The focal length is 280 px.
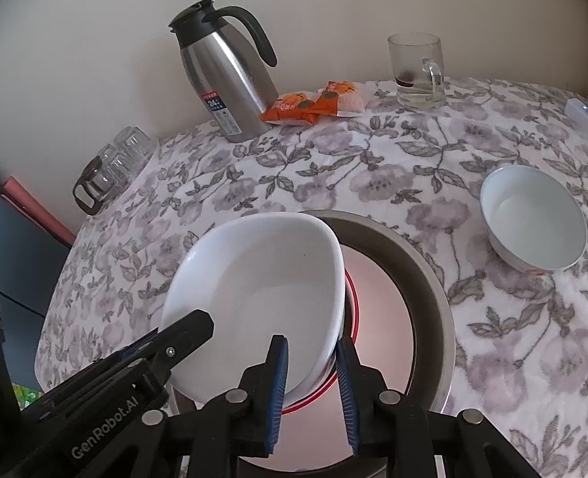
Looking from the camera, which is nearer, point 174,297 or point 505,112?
point 174,297

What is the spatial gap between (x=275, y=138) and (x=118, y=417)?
445 mm

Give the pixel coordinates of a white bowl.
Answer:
(532,219)

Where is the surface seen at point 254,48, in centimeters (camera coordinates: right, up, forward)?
(-7.5, 34.8, 41.5)

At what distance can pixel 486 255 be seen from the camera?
21.7cm

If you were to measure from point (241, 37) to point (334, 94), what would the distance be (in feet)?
0.610

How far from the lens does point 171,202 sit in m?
0.459

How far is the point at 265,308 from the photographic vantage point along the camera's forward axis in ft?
0.546

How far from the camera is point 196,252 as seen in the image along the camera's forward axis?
0.166 m

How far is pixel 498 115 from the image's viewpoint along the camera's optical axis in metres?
0.307

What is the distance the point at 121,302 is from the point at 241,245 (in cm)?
33.1

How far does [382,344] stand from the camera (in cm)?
16.1

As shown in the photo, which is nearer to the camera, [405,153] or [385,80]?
[405,153]

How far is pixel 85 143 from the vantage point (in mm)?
710

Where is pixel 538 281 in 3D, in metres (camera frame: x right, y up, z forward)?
(0.225, -0.031, 0.179)

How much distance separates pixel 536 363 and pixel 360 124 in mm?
371

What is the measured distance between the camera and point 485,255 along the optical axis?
21.8 centimetres

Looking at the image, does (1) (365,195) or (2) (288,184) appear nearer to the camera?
(1) (365,195)

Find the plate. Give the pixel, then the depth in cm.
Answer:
[383,314], 17.2 cm
